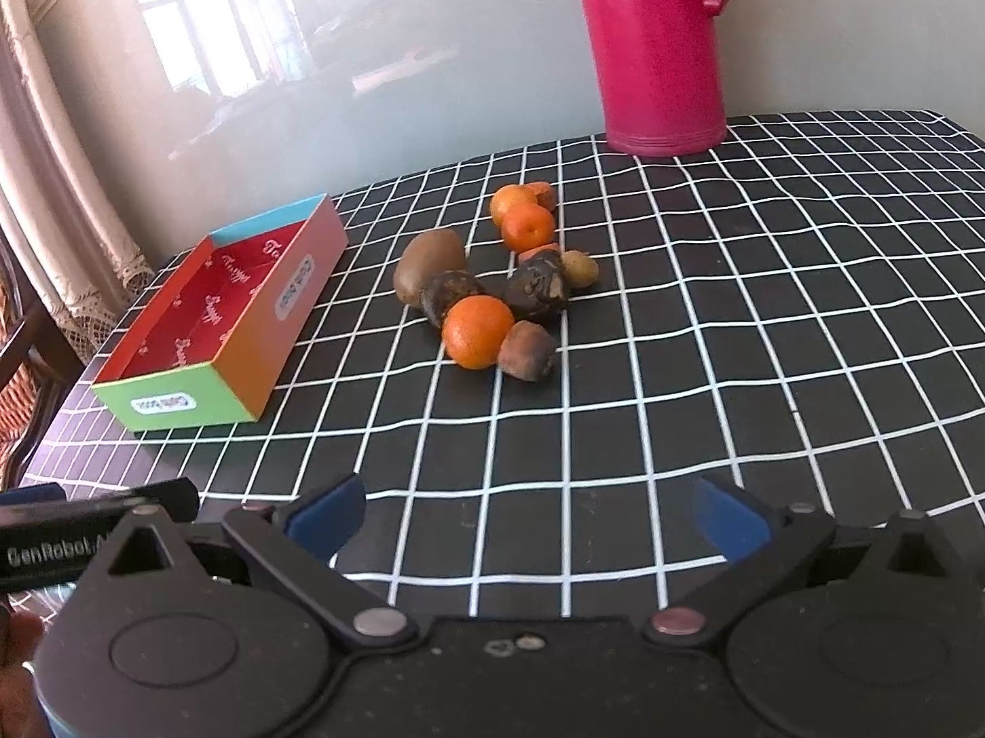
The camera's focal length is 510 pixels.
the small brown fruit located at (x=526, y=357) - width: 2.9 centimetres.
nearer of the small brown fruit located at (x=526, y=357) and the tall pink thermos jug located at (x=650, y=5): The small brown fruit.
